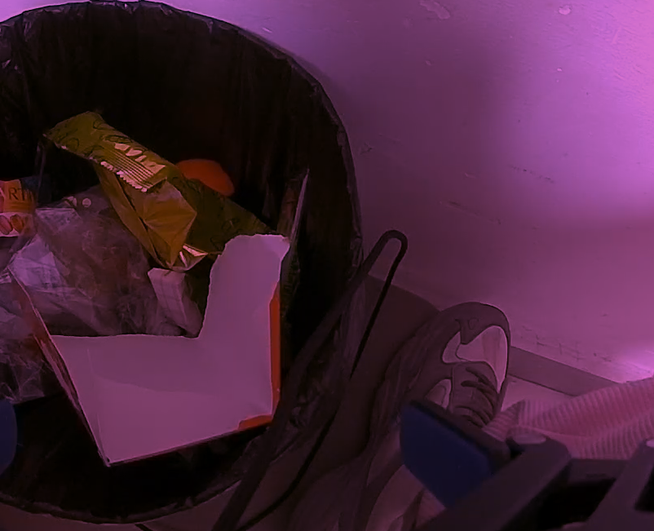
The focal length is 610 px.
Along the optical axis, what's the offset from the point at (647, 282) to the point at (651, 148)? -10.4 cm.
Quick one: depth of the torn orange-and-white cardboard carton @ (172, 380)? 24.8 cm.
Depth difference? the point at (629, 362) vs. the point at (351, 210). 20.0 cm.
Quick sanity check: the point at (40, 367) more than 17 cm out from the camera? Yes.
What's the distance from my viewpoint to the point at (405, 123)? 33.1 cm.
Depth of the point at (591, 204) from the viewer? 33.6 cm.
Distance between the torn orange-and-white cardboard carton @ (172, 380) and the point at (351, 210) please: 11.2 cm.
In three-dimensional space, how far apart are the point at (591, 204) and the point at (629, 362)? 22.0 cm.
